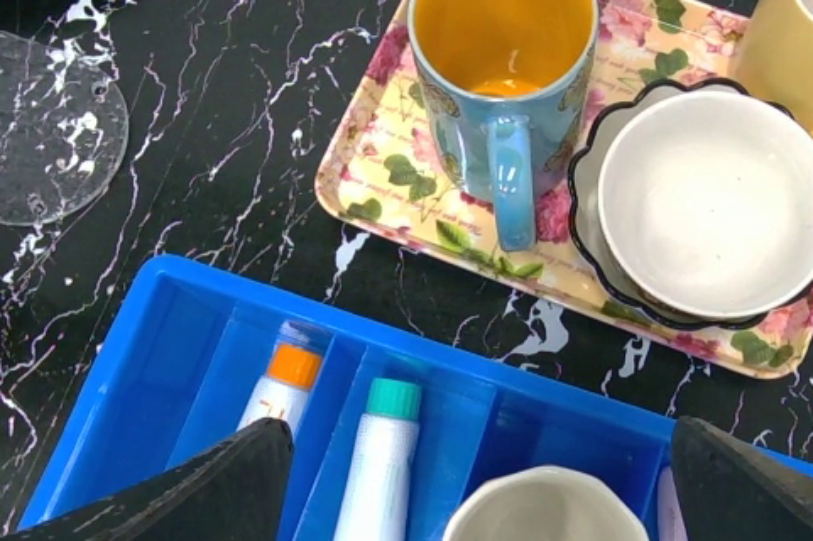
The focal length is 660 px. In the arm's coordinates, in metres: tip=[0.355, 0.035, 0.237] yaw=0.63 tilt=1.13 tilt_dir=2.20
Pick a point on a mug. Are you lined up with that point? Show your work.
Mug: pixel (504, 19)
Going straight down, the gripper lands at: (489, 473)
Gap right in the image ≈ 0.010 m
Gap up in the image ≈ 0.229 m
Image right, in the arm's axes = (cos(yaw), sin(yaw)) = (cos(0.63), sin(0.63)) = (0.808, 0.589)
Image up, in the arm's axes = (-sin(yaw), cos(yaw)) = (-0.589, 0.808)
Move = gap right · image right + gap up · image up = 0.010 · (0.808, 0.589) + 0.229 · (-0.589, 0.808) = (-0.127, 0.191) m
Target = tip + move = (0.355, 0.035) + (-0.127, 0.191) = (0.228, 0.226) m
Length of the move = √((-0.127)² + 0.191²) = 0.229 m
Lined up (within 0.02 m)? 0.229 ≥ 0.02, so no
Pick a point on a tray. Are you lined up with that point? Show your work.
Tray: pixel (379, 180)
Going straight down, the gripper lands at: (489, 473)
Gap right in the image ≈ -0.066 m
Gap up in the image ≈ 0.184 m
Image right, in the arm's axes = (cos(yaw), sin(yaw)) = (cos(0.63), sin(0.63)) = (0.808, 0.589)
Image up, in the arm's axes = (-sin(yaw), cos(yaw)) = (-0.589, 0.808)
Move = gap right · image right + gap up · image up = -0.066 · (0.808, 0.589) + 0.184 · (-0.589, 0.808) = (-0.162, 0.110) m
Target = tip + move = (0.355, 0.035) + (-0.162, 0.110) = (0.193, 0.145) m
Length of the move = √((-0.162)² + 0.110²) = 0.196 m
Lined up (within 0.02 m)? 0.196 ≥ 0.02, so no
